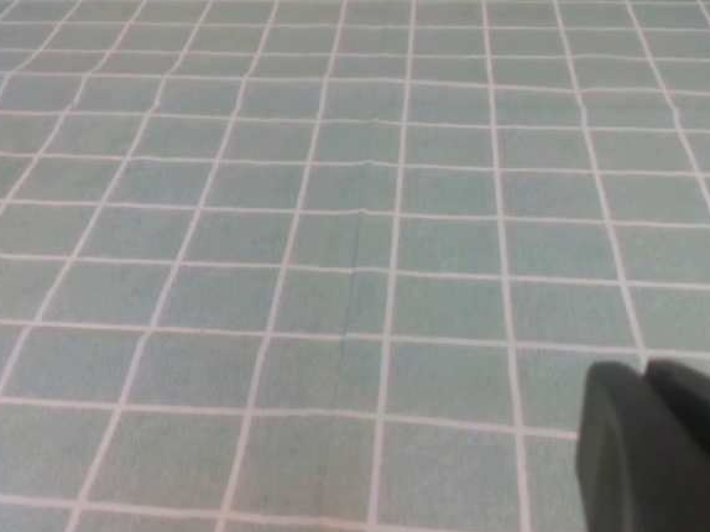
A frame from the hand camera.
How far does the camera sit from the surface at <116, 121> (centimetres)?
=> 46.1 centimetres
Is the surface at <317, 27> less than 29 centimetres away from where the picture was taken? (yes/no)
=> no
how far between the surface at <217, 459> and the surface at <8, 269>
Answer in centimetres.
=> 15.6 centimetres
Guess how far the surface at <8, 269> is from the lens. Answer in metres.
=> 0.356 metres
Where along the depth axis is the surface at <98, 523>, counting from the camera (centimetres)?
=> 25.7 centimetres
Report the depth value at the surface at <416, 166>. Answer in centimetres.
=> 41.8 centimetres
